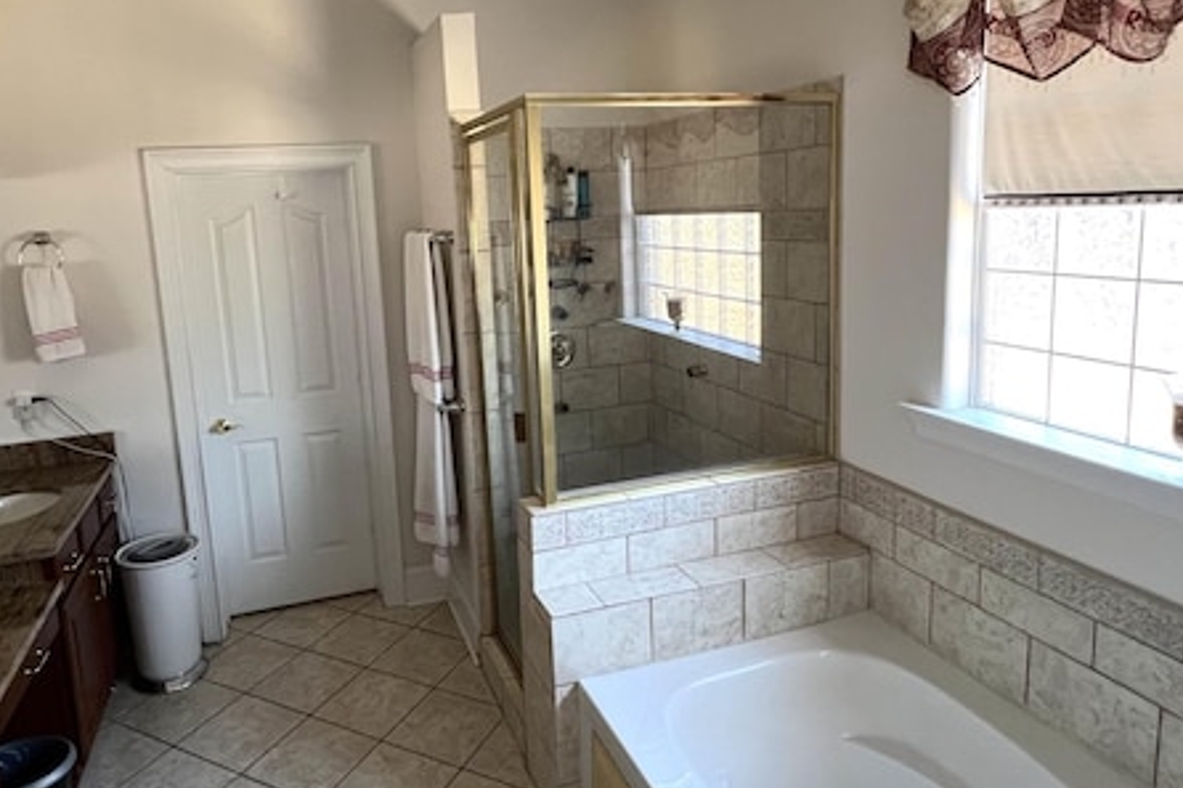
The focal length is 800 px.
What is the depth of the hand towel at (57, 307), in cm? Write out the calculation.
Edges: (38, 264), (62, 361)
True size ≈ 37.4 cm
Size in the image = √((62 - 38)² + (361 - 264)²) = 100 px
Depth = focal length · true size / size in the image = 800 · 37.4 / 100 = 299.2 cm
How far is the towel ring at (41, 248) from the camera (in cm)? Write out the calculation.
Edges: (12, 248), (62, 249)
True size ≈ 19.2 cm
Size in the image = √((62 - 12)² + (249 - 248)²) = 50 px
Depth = focal length · true size / size in the image = 800 · 19.2 / 50 = 307.2 cm
